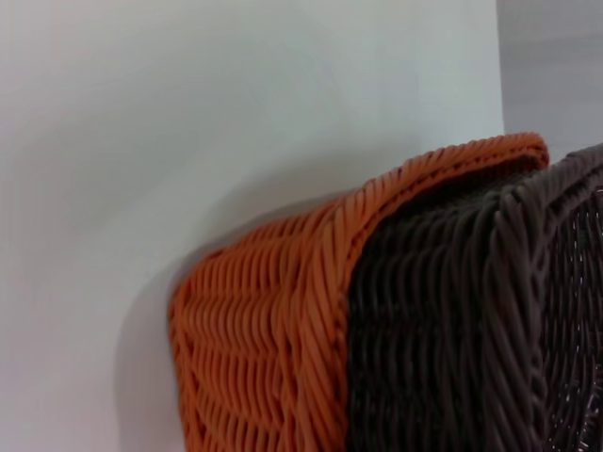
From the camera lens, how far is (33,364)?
183 millimetres

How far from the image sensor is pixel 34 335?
0.599 ft

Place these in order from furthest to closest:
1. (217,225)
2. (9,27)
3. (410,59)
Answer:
(410,59) > (217,225) > (9,27)

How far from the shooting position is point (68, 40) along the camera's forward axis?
0.611 ft

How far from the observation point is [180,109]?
0.758 ft

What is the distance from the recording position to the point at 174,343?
230 millimetres

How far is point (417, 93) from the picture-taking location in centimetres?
44.8

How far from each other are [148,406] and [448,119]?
383 mm

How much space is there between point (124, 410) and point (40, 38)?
0.438ft

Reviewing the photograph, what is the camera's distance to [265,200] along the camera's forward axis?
0.930ft

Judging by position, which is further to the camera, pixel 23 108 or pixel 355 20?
pixel 355 20

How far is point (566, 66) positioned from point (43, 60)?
0.81 meters

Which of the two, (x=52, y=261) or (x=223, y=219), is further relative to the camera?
(x=223, y=219)

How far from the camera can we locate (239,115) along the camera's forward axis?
26.3cm

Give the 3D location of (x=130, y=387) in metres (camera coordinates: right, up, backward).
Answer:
(-0.067, -0.061, -0.218)

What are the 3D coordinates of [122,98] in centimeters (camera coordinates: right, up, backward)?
(-6.6, 4.6, -20.7)

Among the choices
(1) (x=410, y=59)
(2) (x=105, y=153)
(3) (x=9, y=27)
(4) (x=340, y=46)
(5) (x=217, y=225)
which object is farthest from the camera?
(1) (x=410, y=59)

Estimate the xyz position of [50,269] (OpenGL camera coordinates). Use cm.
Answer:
(-8.3, -1.4, -18.6)

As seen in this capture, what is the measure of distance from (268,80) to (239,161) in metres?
0.05

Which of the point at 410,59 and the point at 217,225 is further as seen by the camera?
the point at 410,59

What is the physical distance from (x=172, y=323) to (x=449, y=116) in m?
0.37

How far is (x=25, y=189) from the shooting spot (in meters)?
0.18

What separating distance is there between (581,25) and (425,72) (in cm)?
47.6
